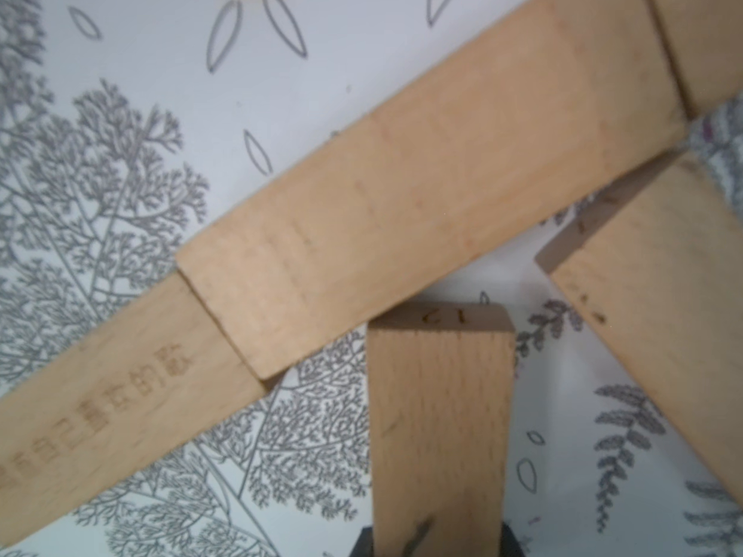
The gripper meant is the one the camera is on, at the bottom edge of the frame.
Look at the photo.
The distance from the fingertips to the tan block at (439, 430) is 4.1 cm.
